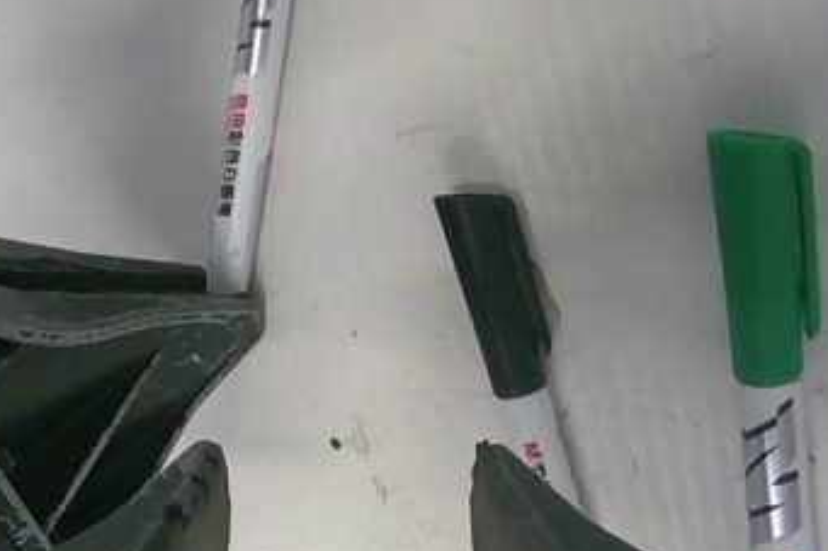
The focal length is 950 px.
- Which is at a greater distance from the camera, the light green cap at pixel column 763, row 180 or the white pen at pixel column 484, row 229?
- the white pen
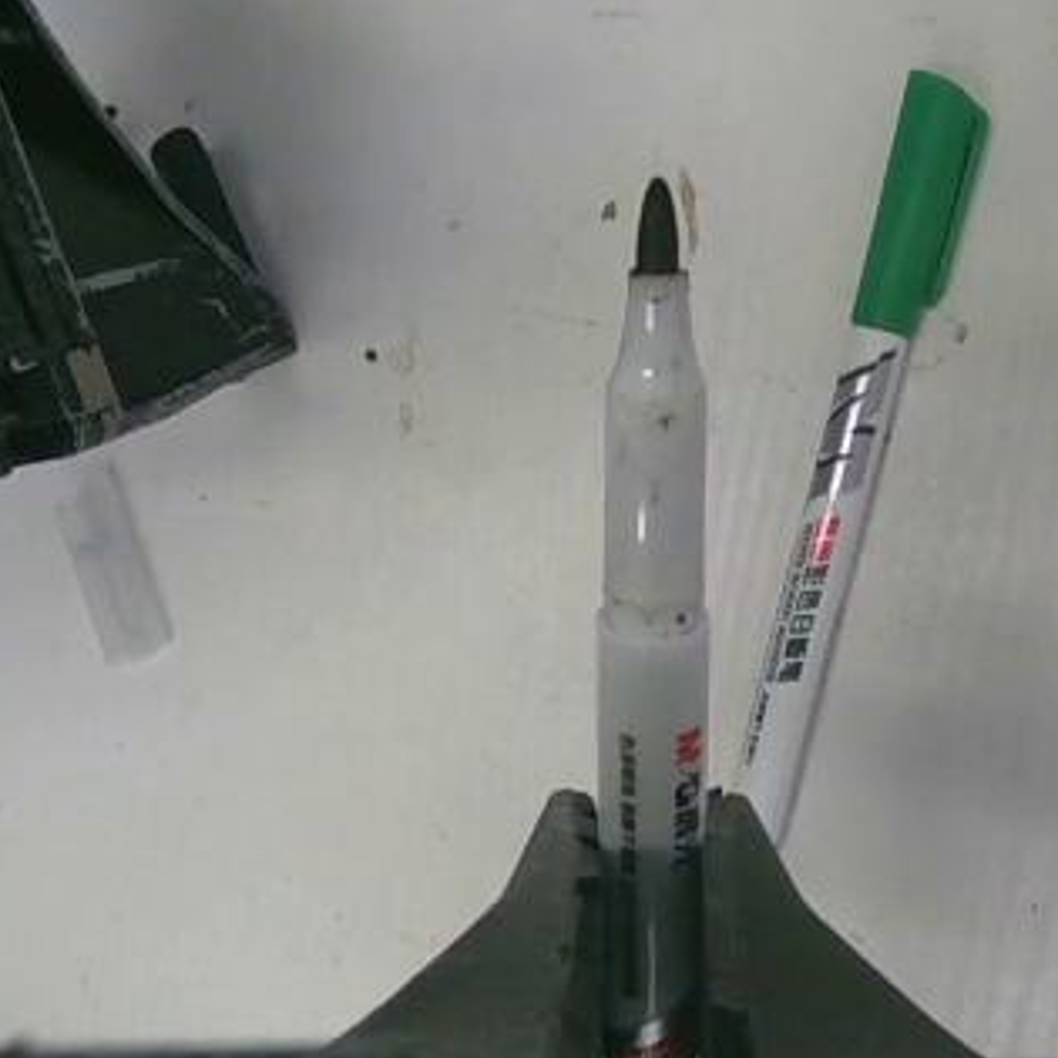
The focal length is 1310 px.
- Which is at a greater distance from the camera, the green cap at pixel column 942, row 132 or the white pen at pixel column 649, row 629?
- the green cap
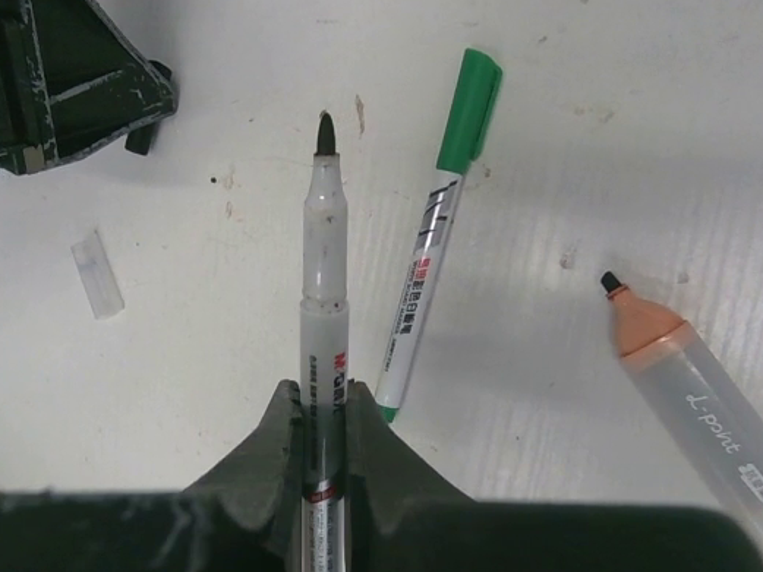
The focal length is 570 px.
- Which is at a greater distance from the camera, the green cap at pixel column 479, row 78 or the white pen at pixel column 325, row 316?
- the green cap
